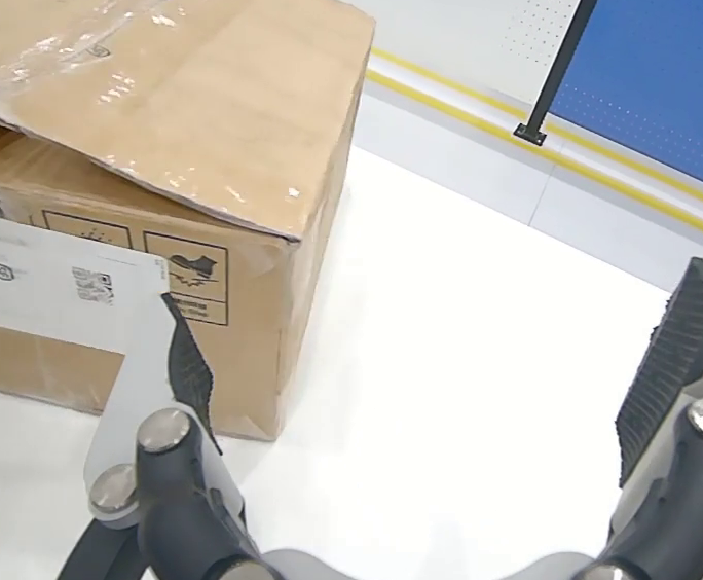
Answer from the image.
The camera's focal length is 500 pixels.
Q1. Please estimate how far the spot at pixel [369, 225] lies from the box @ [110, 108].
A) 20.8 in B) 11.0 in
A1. B) 11.0 in

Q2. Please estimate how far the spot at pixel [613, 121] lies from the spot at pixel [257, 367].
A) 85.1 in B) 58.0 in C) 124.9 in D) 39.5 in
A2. A) 85.1 in

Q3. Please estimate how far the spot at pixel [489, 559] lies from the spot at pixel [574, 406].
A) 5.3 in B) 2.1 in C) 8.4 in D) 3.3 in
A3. A) 5.3 in

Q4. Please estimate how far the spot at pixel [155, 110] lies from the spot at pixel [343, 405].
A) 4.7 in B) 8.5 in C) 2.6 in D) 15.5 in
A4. B) 8.5 in

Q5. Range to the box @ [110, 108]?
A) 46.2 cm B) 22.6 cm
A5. B) 22.6 cm

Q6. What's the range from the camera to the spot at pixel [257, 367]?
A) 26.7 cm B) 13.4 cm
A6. A) 26.7 cm

